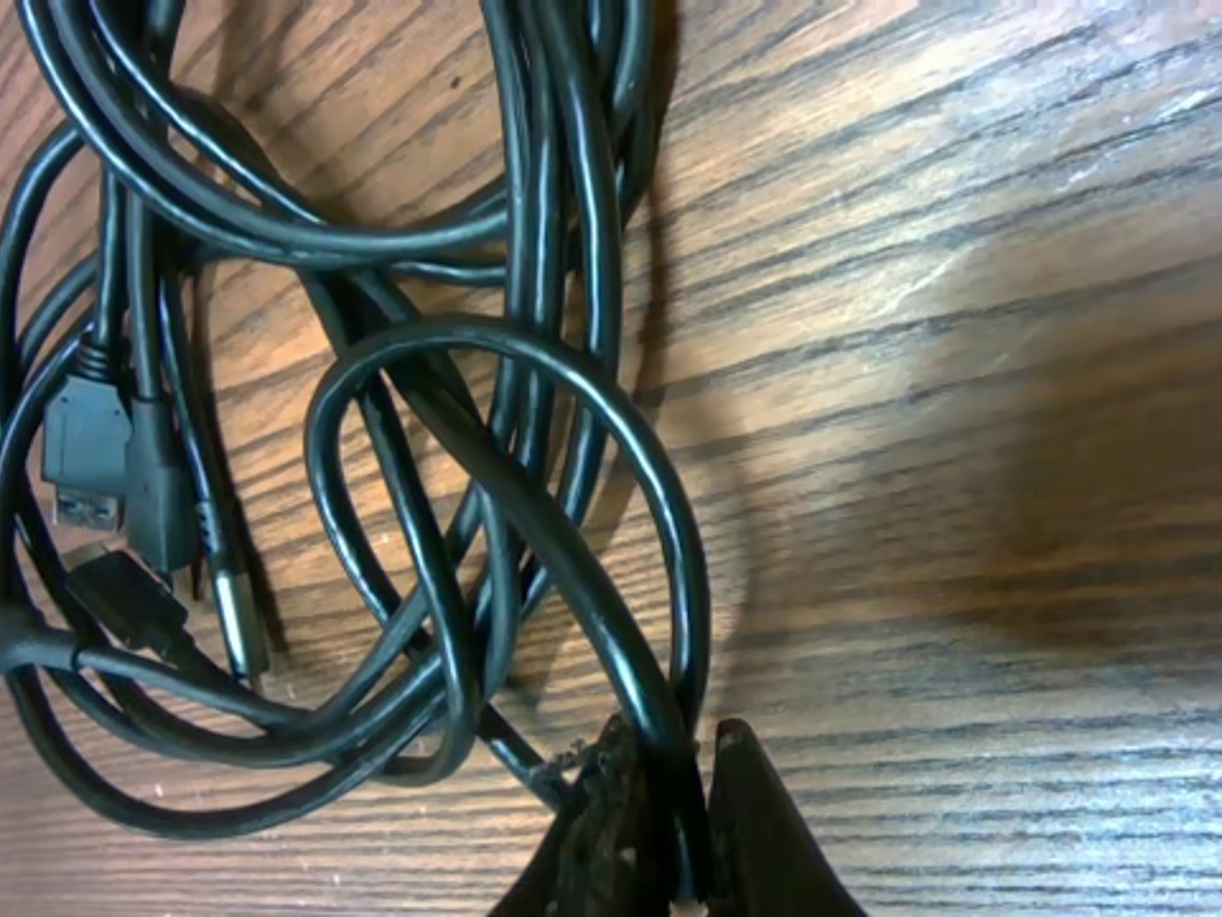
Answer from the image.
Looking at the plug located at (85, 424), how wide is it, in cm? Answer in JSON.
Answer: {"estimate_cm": 1.7}
